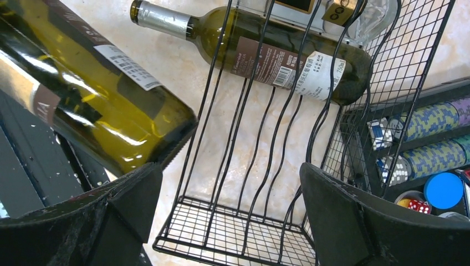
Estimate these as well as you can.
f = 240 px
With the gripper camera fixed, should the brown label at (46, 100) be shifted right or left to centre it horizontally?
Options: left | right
right
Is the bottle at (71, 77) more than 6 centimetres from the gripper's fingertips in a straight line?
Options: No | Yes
Yes
